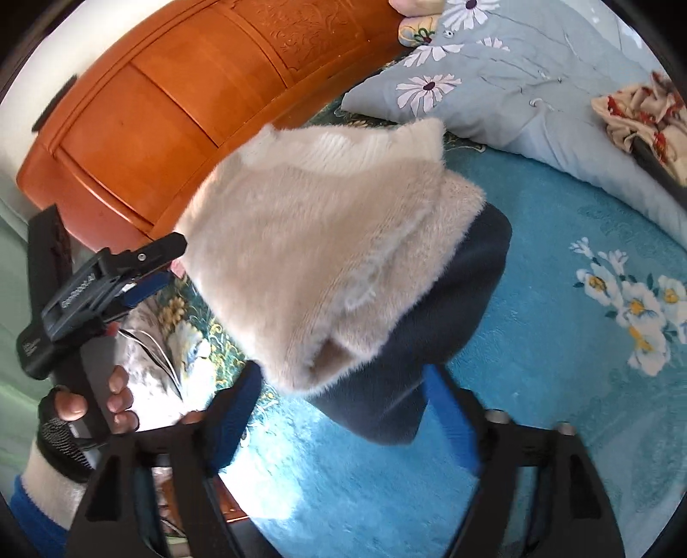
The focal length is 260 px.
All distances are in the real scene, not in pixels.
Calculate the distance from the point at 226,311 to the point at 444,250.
15.4 cm.

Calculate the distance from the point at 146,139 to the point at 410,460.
73.6 cm.

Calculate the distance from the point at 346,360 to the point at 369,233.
7.5 cm.

